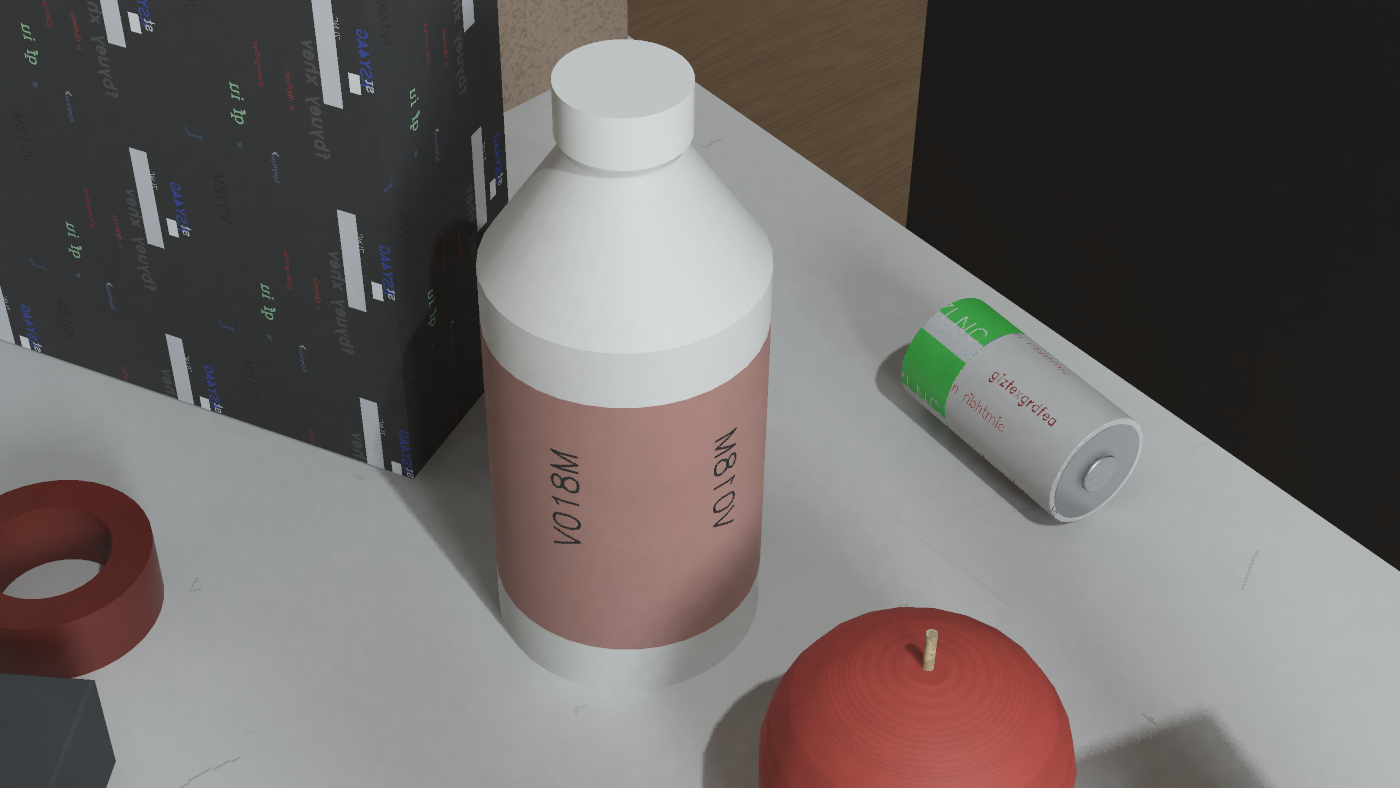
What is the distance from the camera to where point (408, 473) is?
576 mm

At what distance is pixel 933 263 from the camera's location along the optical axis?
65.2 cm

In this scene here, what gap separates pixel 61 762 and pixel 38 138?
17.5 centimetres

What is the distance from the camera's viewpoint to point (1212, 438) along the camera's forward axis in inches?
36.78

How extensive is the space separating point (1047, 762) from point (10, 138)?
1.028 ft

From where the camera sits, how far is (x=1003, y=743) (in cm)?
43.8

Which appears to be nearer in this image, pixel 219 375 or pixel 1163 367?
pixel 219 375

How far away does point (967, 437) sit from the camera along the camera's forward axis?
576mm

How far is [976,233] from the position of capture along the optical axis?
3.301 feet

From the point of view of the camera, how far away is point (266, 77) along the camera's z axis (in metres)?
0.51

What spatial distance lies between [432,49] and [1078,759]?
0.754 ft

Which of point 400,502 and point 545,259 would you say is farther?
point 400,502

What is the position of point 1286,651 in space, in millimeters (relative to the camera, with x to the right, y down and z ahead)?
(147, 64, 535)

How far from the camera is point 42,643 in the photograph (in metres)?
0.51

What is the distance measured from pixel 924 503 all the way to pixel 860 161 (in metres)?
1.71

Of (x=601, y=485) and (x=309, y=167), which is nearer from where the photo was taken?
(x=601, y=485)

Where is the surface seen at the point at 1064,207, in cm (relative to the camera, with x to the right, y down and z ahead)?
(16.2, -8.3, 94.9)

